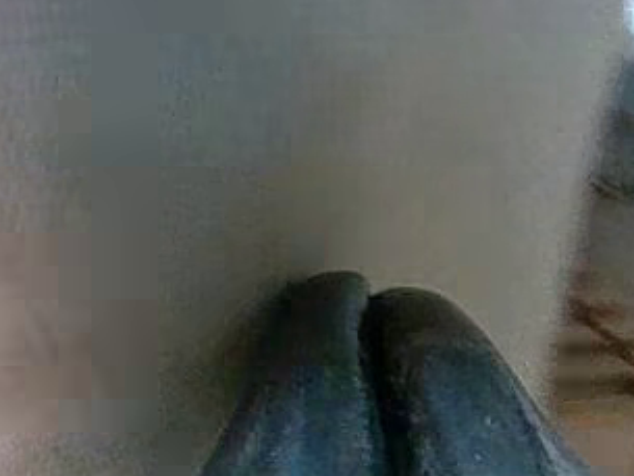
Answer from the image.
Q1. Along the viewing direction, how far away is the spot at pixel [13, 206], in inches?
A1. 2.8

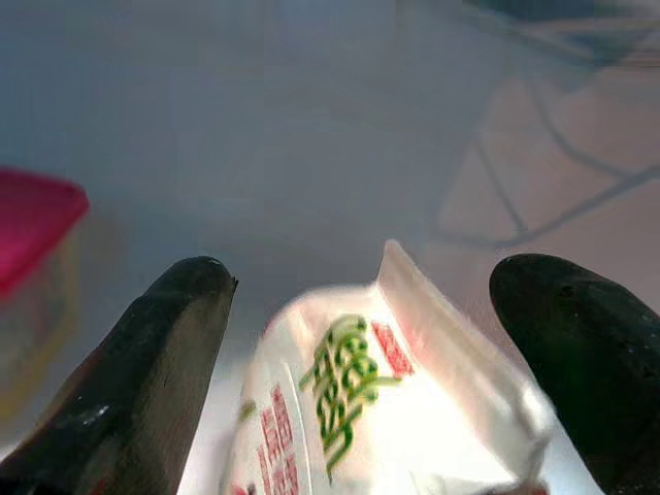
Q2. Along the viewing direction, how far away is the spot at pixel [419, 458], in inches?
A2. 3.1

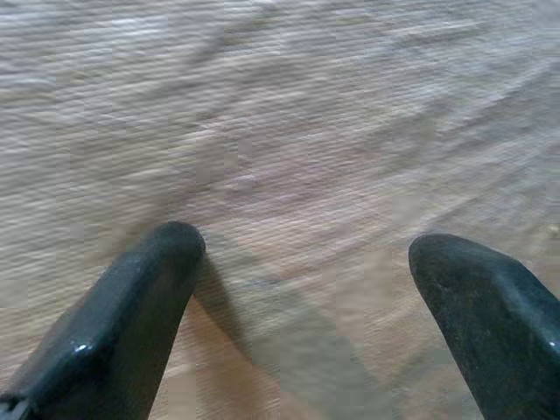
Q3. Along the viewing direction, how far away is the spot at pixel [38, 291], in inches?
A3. 3.6

